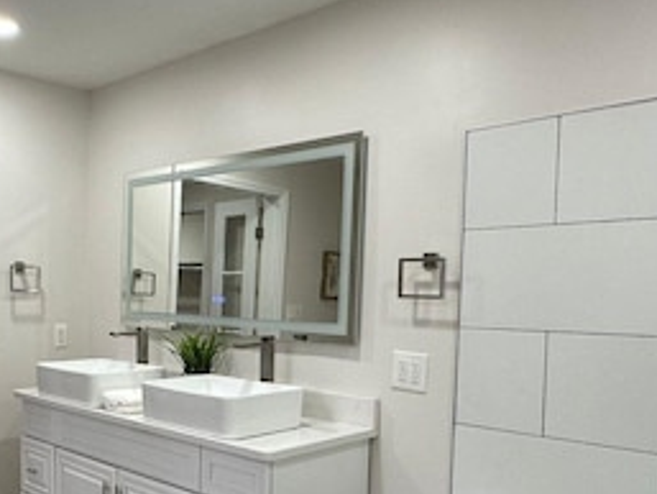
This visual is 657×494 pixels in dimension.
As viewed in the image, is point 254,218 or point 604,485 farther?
point 254,218

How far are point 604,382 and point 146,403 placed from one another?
141 centimetres

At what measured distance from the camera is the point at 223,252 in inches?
109

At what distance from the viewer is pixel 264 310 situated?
2590 mm

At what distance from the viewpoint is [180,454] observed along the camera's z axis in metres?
2.11

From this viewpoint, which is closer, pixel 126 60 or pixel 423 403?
pixel 423 403

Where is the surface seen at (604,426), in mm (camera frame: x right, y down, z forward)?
(692, 478, 1871)

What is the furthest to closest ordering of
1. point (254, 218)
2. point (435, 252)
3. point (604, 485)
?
point (254, 218)
point (435, 252)
point (604, 485)

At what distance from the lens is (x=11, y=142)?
10.1 ft

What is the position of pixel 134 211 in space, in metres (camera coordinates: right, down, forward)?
(-0.93, -0.16, 3.12)

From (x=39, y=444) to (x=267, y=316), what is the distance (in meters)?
1.12

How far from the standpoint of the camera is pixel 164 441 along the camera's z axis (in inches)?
84.9

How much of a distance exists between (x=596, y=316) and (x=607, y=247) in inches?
7.0

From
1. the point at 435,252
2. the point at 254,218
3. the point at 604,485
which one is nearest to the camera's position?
the point at 604,485

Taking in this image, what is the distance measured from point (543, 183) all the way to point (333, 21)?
96cm

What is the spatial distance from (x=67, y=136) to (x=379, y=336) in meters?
1.98

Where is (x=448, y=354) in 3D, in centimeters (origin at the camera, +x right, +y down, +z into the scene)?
(34, 34, 214)

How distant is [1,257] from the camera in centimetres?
298

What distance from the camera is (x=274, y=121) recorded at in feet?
8.70

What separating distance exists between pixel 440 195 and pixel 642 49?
23.9 inches

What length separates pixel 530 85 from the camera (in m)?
2.09

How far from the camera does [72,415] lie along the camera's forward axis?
249 centimetres
